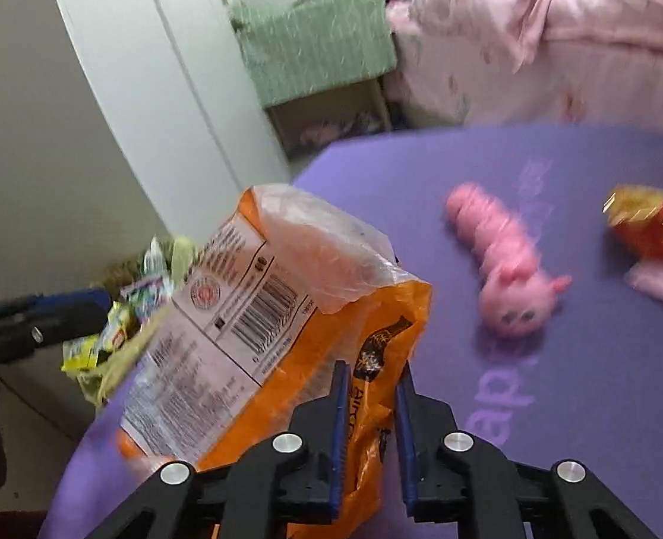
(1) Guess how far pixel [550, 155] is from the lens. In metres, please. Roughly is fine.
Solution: 0.29
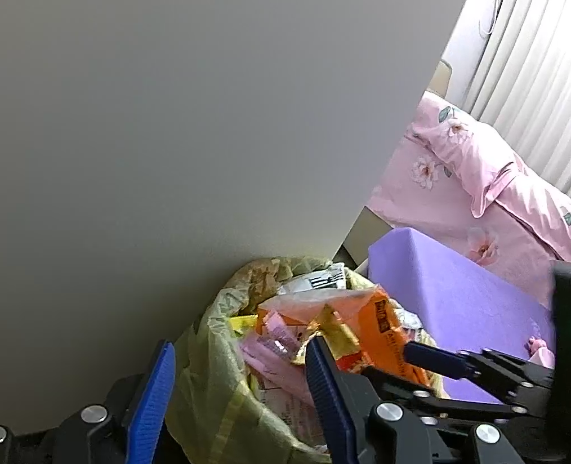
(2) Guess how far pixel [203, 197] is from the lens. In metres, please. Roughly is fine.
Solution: 0.26
